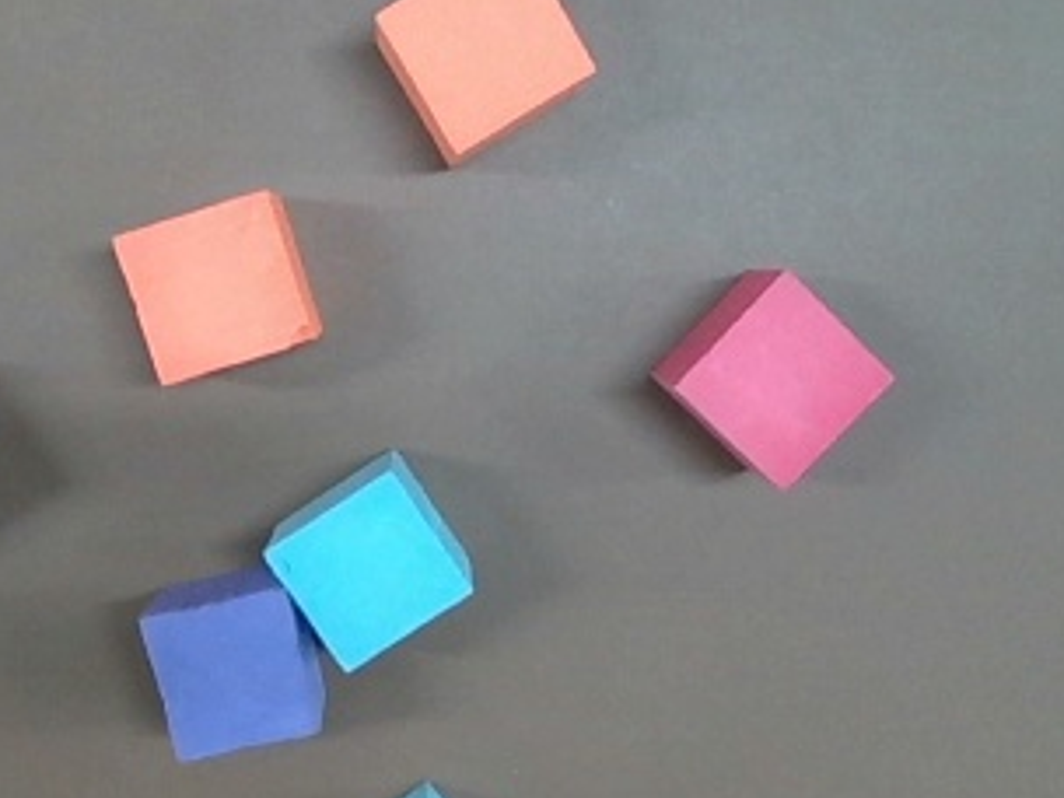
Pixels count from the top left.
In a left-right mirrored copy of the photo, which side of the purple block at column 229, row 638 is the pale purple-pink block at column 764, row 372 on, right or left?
left

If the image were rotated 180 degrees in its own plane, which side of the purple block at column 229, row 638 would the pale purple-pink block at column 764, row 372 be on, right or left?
left

